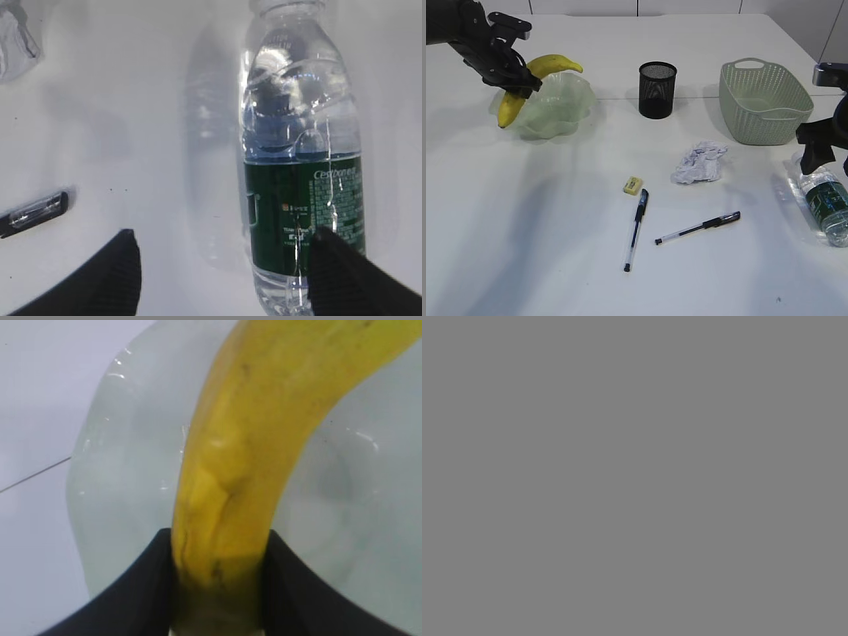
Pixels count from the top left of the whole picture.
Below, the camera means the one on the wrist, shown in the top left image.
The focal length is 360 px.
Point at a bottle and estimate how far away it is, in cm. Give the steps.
Pixel: (301, 170)
Edges: (242, 166), (361, 162)
Size in the image = sqrt((361 - 242)^2 + (166 - 162)^2) = 119 px
True size ≈ 5.8 cm
Distance from the camera = focal length * true size / size in the image = 360 * 5.8 / 119 = 17.5 cm
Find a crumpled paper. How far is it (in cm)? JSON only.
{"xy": [10, 36], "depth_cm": 20.6}
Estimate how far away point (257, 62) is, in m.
0.18
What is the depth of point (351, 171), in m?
0.17
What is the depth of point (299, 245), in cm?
17.1
